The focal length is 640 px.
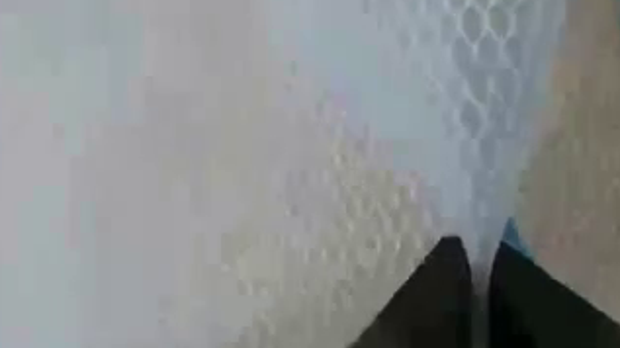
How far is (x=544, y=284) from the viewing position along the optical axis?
82mm

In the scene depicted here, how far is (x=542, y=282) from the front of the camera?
83 millimetres

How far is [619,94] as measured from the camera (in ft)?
0.54

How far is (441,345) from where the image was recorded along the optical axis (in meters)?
0.07

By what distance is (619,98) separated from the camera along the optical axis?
166 mm

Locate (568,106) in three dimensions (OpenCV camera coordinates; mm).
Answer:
(72, -19, 167)

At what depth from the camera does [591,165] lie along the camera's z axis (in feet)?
0.55

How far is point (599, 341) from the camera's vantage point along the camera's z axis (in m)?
0.07

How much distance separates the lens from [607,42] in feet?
0.54

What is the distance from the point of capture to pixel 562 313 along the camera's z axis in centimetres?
7.3
